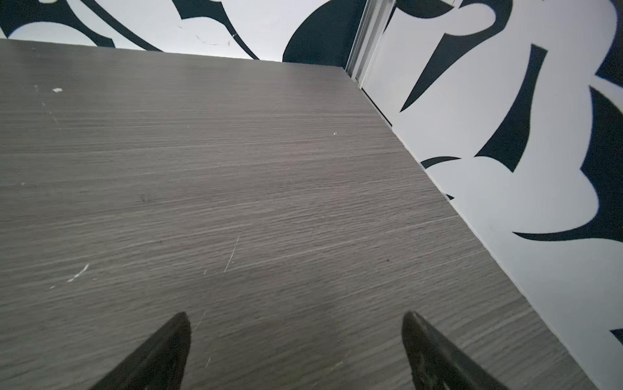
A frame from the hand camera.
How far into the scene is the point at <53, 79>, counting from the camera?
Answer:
9.7in
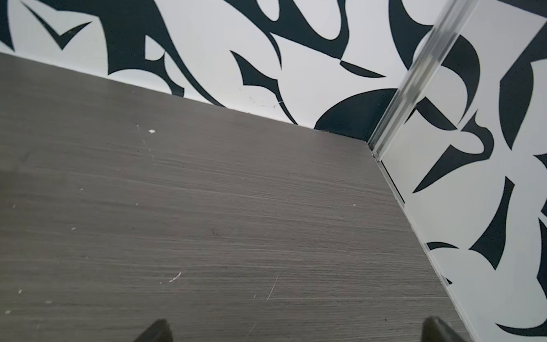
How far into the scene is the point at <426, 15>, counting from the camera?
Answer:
18.1in
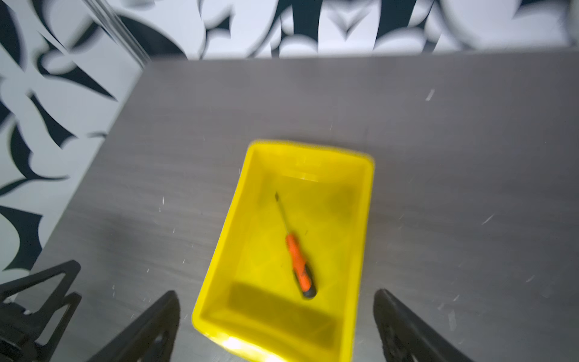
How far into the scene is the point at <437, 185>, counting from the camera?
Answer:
11.8in
